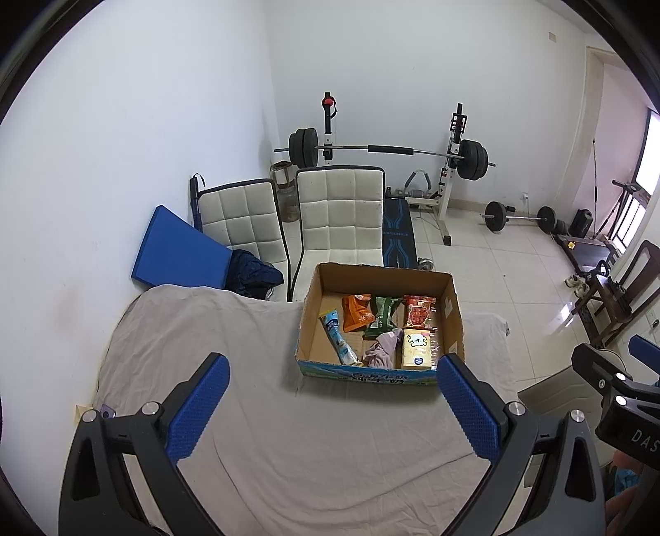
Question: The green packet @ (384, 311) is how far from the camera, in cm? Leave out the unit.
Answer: 57.7

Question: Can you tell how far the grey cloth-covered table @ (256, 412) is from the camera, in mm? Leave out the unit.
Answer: 475

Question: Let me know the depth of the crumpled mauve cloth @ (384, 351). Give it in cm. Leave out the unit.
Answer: 52.1

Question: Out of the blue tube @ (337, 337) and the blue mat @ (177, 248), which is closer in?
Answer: blue tube

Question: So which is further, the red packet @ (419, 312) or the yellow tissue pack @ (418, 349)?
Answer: red packet

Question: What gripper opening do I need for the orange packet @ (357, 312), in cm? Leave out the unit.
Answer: 7.1

